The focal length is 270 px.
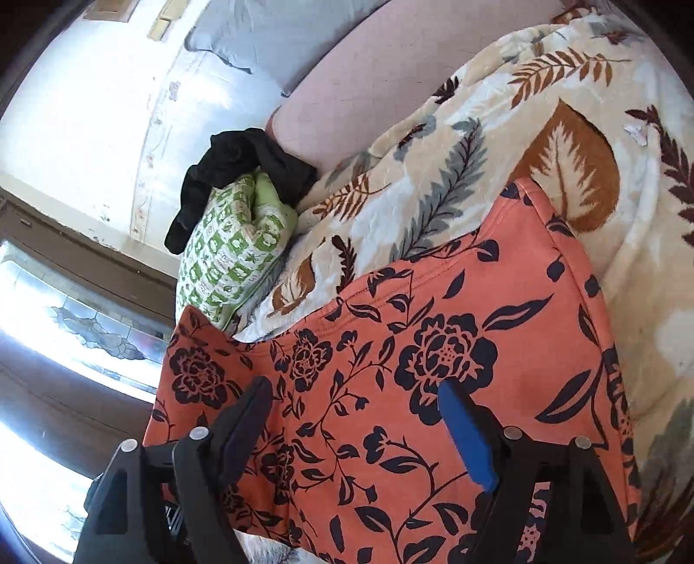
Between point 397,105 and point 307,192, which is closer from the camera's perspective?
point 397,105

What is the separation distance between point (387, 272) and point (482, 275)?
0.324ft

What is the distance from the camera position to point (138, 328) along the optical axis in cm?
89.1

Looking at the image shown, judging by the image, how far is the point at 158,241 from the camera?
1.000m

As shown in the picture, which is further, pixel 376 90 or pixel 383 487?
pixel 376 90

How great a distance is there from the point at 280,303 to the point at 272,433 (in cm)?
24.4

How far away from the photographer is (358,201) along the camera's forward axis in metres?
0.386

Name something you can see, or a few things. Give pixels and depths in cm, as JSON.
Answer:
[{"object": "orange cloth", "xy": [456, 347], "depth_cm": 15.8}]

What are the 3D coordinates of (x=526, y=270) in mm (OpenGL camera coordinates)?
(101, 20, -129)

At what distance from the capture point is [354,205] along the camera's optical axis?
39.2 cm

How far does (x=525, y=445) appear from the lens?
6.4 centimetres

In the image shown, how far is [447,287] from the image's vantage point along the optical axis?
0.187 m

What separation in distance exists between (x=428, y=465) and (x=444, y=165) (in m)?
0.284

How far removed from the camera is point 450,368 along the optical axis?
0.155m

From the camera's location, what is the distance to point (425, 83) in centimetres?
29.4

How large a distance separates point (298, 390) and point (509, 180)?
0.289 metres

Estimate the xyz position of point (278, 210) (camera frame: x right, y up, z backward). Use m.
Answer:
(-0.133, 0.173, -0.451)

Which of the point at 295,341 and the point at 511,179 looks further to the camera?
the point at 295,341
